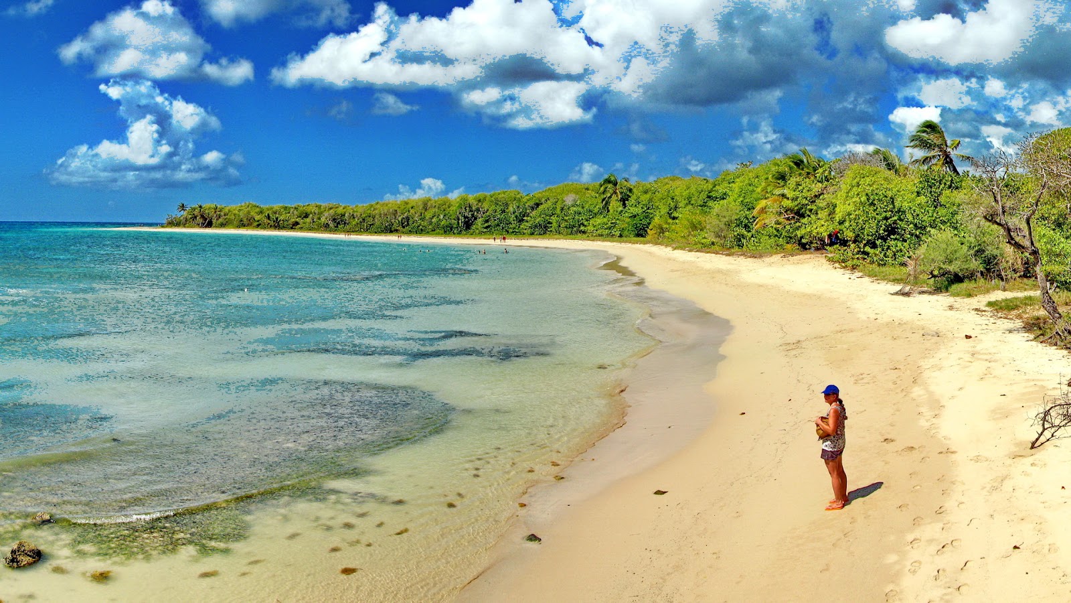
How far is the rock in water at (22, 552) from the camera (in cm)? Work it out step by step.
Edge pixels: (4, 557), (41, 557)
Actual size: about 36.1 cm
Size in the image = 41 - 4 = 37 px
Focal length: about 670 px
Depth = focal length * actual size / size in the image = 670 * 36.1 / 37 = 653.7 cm
